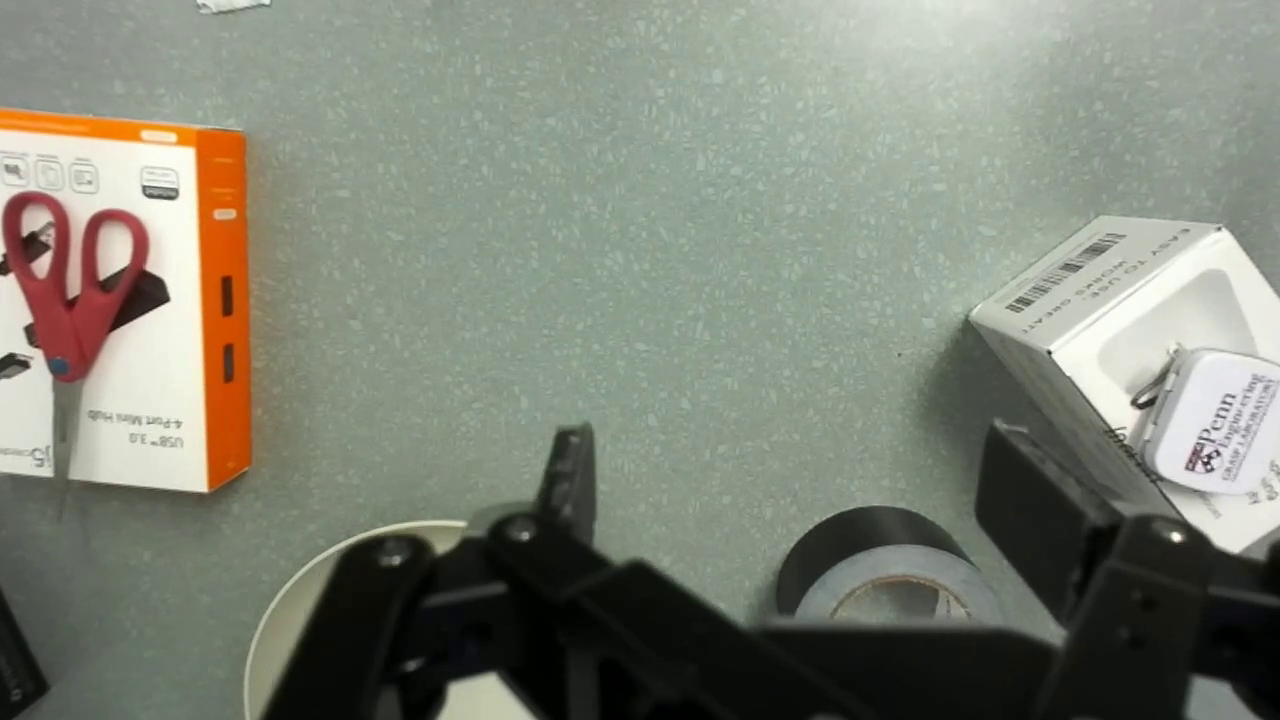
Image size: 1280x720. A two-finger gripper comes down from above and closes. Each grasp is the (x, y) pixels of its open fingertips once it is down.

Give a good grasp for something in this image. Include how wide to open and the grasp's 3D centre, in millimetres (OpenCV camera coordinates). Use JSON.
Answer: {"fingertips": [[888, 493], [894, 588]], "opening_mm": 58, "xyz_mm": [139, 100, 411]}

